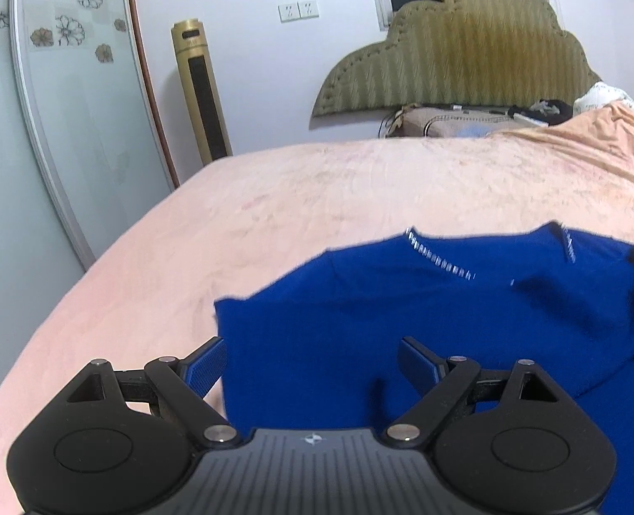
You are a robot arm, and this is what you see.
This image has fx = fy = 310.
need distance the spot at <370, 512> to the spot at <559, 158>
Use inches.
29.0 in
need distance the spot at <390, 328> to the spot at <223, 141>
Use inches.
49.3 in
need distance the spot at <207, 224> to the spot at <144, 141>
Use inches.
49.5 in
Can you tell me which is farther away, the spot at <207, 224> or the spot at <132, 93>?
the spot at <132, 93>
